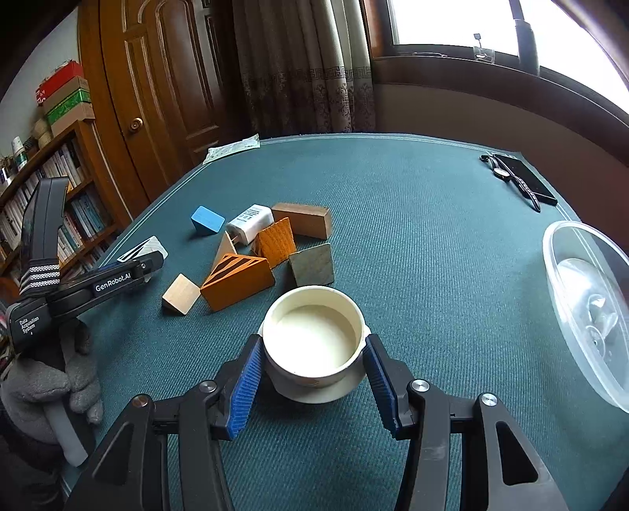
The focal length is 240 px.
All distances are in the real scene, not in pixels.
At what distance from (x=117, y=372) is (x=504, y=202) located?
0.479 meters

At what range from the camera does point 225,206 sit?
1.035 feet

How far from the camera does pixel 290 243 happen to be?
0.210m

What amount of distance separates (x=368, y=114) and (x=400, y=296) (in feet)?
2.848

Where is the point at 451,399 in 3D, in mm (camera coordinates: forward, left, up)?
(69, -49, -44)

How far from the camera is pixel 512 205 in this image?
0.771ft

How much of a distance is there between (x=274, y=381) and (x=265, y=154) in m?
0.464

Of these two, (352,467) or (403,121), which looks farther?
(403,121)

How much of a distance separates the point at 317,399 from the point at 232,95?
135.3 cm

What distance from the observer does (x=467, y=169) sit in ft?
1.021

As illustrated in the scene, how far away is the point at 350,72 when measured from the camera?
63.4 cm

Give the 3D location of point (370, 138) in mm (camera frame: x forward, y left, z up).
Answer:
(438, -114, 289)

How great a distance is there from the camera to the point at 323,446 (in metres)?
0.111

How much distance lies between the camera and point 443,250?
0.198 metres

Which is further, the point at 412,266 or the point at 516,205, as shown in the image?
the point at 516,205

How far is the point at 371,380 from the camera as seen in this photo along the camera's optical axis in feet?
0.315

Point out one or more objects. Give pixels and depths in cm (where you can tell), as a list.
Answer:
- striped block (144,248): 19.8 cm
- clear plastic bowl (586,311)

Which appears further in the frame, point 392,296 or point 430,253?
point 430,253
